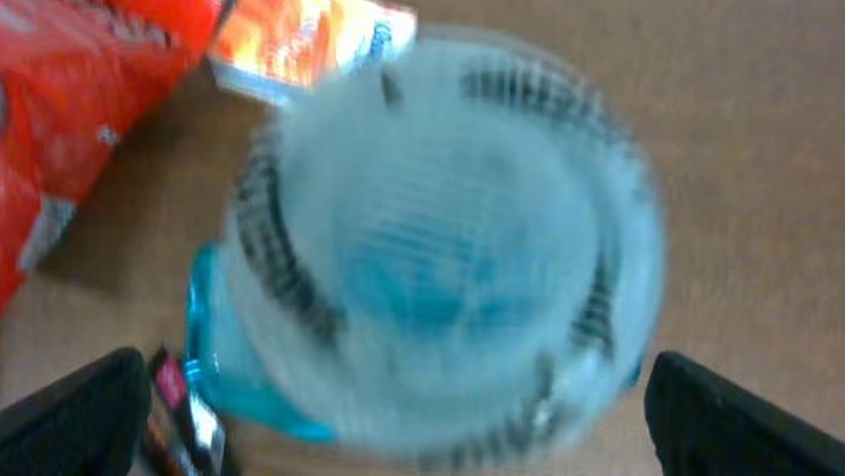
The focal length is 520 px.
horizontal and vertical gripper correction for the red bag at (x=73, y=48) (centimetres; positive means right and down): (-11.6, -4.1)
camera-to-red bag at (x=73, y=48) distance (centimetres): 18.2
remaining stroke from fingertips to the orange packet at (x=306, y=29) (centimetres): 15.0
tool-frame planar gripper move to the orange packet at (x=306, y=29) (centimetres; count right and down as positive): (-3.8, -4.3)
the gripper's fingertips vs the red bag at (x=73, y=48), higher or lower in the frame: lower
